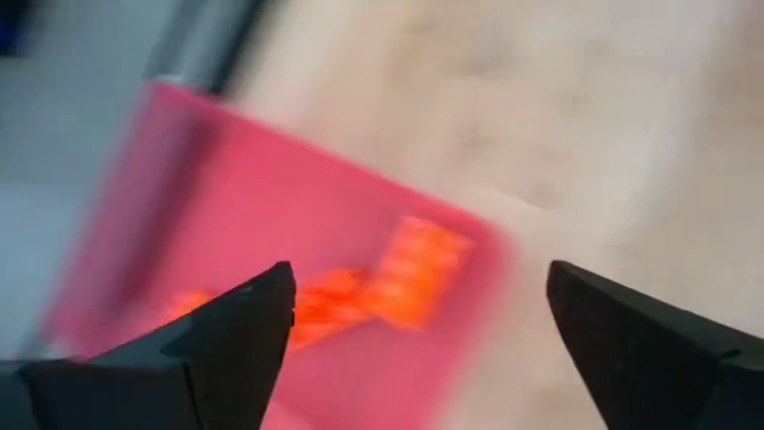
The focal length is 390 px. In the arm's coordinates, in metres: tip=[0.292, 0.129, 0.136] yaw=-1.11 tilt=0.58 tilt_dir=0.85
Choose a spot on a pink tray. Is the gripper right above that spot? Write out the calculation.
Pink tray: at (180, 227)
Going straight down, the gripper lands at: (456, 288)
Error right in the picture ≈ -0.219 m
Error up in the picture ≈ 0.049 m
Picture right, in the arm's axes = (cos(yaw), sin(yaw)) = (cos(-1.11), sin(-1.11)) = (0.445, -0.896)
Picture up, in the arm's axes = (-sin(yaw), cos(yaw)) = (0.896, 0.445)
Move = error right · picture right + error up · picture up = -0.219 · (0.445, -0.896) + 0.049 · (0.896, 0.445) = (-0.054, 0.218) m
New position = tip + move = (0.292, 0.129) + (-0.054, 0.218) = (0.238, 0.347) m
Distance to move = √((-0.054)² + 0.218²) = 0.225 m
Lined up (within 0.02 m)? 0.225 ≥ 0.02, so no
